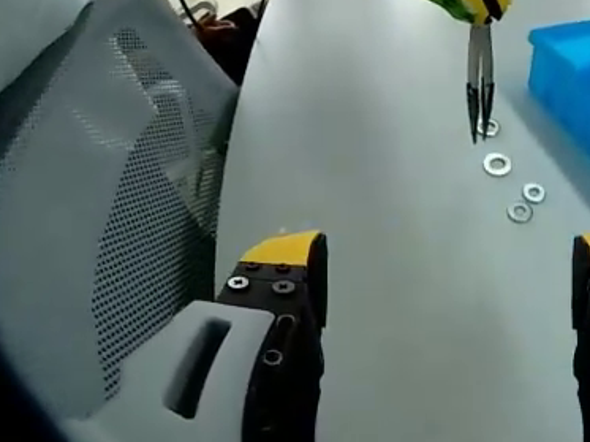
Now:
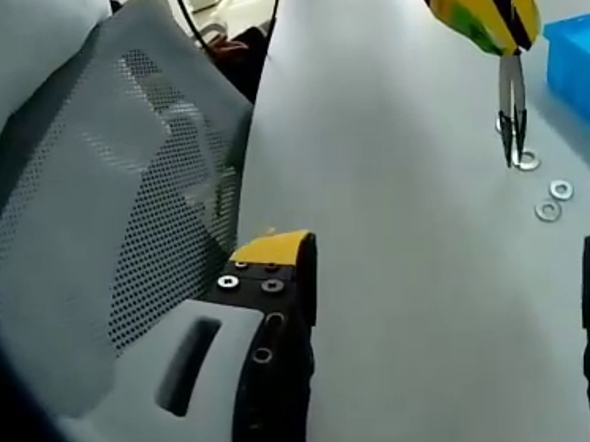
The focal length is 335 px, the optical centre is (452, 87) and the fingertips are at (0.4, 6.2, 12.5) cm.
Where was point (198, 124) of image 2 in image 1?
[182, 100]
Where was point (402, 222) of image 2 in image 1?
[378, 214]
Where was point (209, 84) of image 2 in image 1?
[197, 65]
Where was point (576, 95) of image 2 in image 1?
[556, 103]
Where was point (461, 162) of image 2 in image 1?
[435, 159]
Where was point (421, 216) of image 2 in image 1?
[396, 209]
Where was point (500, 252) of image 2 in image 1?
[471, 250]
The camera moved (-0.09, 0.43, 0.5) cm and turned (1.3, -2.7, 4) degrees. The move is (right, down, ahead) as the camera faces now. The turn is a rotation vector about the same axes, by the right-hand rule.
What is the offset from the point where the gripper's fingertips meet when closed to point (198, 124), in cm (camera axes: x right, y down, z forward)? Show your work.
Match in image 1: (182, 100)
Lens distortion: too large to triangulate
Depth by eye: about 21.9 cm
Right of the camera: about -21.2 cm
Down from the camera: about 3.1 cm
Offset = (right, down, depth) - fingertips = (-21.2, 3.1, 21.9) - (0.4, 6.2, 12.5) = (-21.6, -3.1, 9.4) cm
Is that point where the fingertips would close? no
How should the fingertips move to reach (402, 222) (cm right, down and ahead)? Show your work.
Match in image 1: (378, 214)
Lens distortion: small
Corrected for the turn = (378, 214) rotated by (-1.3, 2.7, -4) degrees = (403, 226)
Disparity in y = 226 - 222 = 4 px, too small to triangulate
Depth by eye: about 18.4 cm
Right of the camera: about -3.0 cm
Down from the camera: about 7.9 cm
Offset = (right, down, depth) - fingertips = (-3.0, 7.9, 18.4) - (0.4, 6.2, 12.5) = (-3.4, 1.7, 5.9) cm
Is that point where the fingertips would close? no
